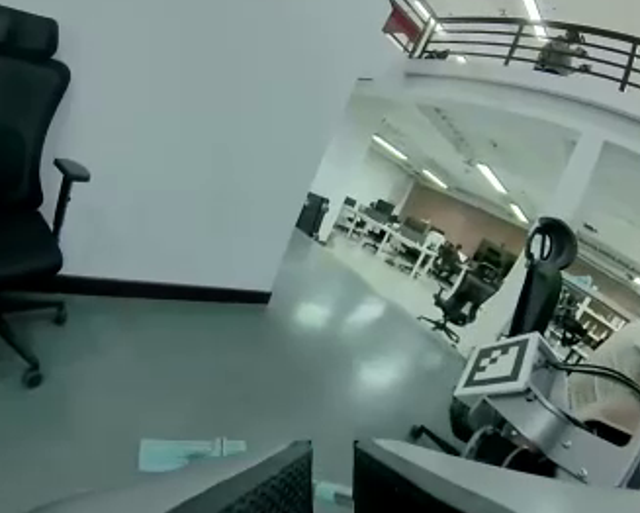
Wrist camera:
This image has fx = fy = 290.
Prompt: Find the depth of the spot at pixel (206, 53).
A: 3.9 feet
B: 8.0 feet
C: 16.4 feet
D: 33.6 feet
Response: A: 3.9 feet

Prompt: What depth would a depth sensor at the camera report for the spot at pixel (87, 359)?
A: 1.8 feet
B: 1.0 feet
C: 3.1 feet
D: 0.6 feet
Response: C: 3.1 feet

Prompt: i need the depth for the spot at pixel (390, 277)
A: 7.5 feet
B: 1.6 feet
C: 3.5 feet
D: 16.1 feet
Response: D: 16.1 feet

